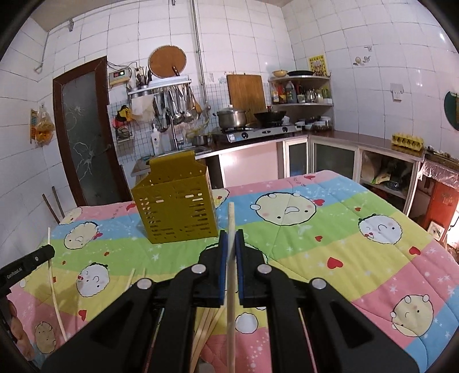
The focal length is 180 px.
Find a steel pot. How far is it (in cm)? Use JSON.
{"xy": [230, 117], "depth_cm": 136.4}
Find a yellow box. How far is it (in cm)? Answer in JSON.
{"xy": [174, 201], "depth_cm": 31.8}
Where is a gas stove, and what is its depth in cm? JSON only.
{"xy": [244, 134], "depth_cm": 132.9}
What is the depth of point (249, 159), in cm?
140.2
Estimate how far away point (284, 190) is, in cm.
46.7
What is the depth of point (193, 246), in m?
0.324
